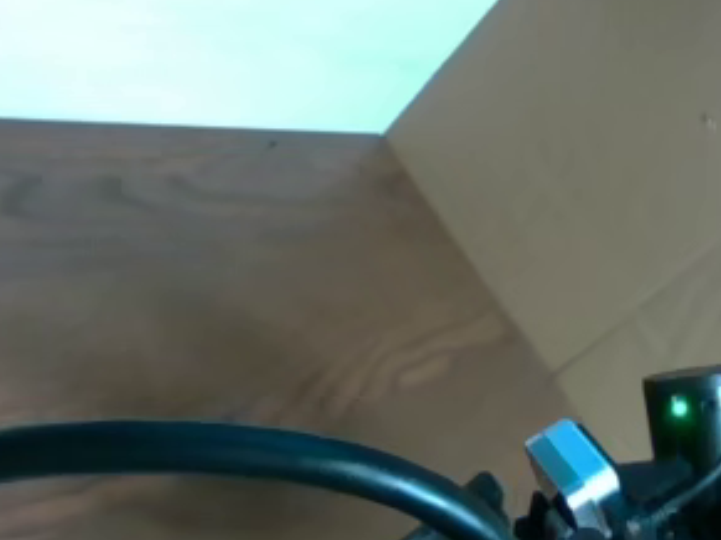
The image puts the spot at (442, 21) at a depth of 984 millimeters.
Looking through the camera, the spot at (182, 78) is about 830 millimeters away.
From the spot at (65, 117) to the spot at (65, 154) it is 47 millimeters.
